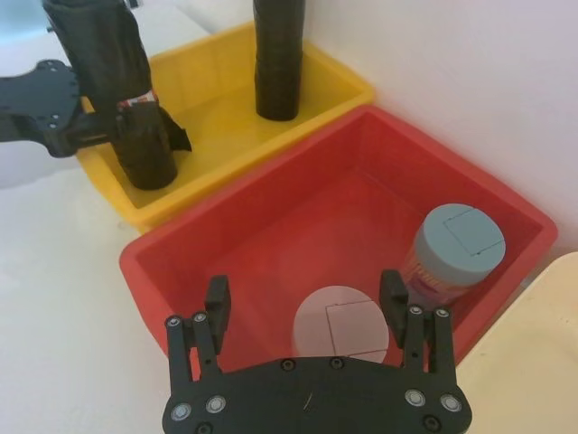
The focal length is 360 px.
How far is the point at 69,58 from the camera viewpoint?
0.24m

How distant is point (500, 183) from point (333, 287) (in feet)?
0.53

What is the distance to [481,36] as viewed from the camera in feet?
0.77

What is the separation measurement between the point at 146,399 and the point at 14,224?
20.4 cm

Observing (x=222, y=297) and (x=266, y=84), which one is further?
(x=266, y=84)

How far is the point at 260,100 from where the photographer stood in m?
0.38

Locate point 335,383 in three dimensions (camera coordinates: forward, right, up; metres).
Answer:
(0.107, 0.014, -0.051)

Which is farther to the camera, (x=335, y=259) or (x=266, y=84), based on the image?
(x=266, y=84)

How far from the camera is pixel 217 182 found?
255mm

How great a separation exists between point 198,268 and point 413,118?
8.85 inches

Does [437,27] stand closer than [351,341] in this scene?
No

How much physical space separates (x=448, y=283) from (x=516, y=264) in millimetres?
45

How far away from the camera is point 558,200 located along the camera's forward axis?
24.7cm

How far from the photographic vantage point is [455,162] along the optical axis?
27.2 cm

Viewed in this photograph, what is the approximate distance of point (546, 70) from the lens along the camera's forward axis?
0.21 meters

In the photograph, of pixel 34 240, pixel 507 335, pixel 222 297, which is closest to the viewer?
pixel 222 297

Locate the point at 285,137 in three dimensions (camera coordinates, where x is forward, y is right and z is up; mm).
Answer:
(284, -4, 63)

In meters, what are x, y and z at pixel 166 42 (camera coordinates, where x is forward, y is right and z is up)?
(0.484, -0.171, 0.240)

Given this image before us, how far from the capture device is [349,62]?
342mm

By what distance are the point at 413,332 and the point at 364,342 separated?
0.04m

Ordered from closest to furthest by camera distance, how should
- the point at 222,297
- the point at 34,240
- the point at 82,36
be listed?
the point at 222,297 < the point at 82,36 < the point at 34,240

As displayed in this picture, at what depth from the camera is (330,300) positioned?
0.19m

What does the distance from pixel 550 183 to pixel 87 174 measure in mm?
332
